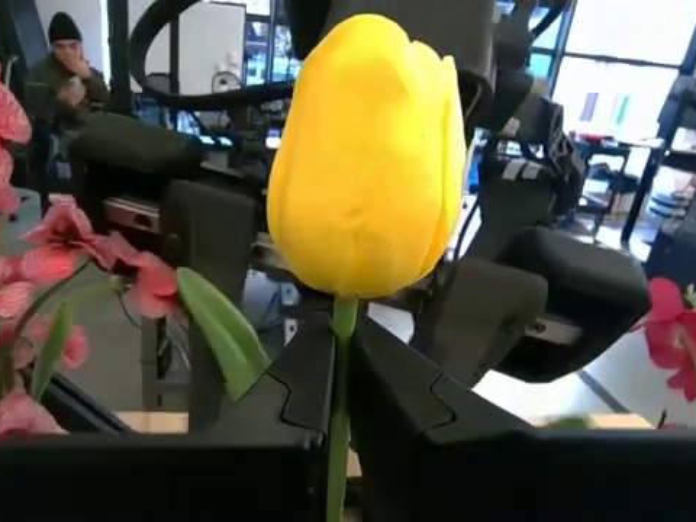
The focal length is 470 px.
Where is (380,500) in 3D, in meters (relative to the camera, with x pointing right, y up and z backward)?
(0.005, -0.040, -0.079)

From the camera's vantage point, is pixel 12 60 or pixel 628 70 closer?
pixel 12 60

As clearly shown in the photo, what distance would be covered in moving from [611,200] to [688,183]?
1.35m

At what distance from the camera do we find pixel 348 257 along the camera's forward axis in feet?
0.28

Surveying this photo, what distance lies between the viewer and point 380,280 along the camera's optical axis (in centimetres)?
8.9

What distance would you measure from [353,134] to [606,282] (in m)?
0.11

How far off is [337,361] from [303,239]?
24mm

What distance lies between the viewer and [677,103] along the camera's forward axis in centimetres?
335.5

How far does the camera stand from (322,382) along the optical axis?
72mm

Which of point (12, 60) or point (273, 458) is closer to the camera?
point (273, 458)

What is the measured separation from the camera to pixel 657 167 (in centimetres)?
359.0

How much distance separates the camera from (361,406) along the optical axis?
0.09 meters

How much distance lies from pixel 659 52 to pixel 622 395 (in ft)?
12.44

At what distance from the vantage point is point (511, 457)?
0.04 metres

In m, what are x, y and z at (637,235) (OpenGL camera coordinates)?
(2.339, 0.208, -4.046)

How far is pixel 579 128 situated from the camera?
15.863ft

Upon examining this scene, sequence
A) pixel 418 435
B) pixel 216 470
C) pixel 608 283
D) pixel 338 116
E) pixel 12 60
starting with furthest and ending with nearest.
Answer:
pixel 12 60 → pixel 608 283 → pixel 338 116 → pixel 418 435 → pixel 216 470

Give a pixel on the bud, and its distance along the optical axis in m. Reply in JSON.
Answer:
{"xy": [370, 152], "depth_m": 0.083}
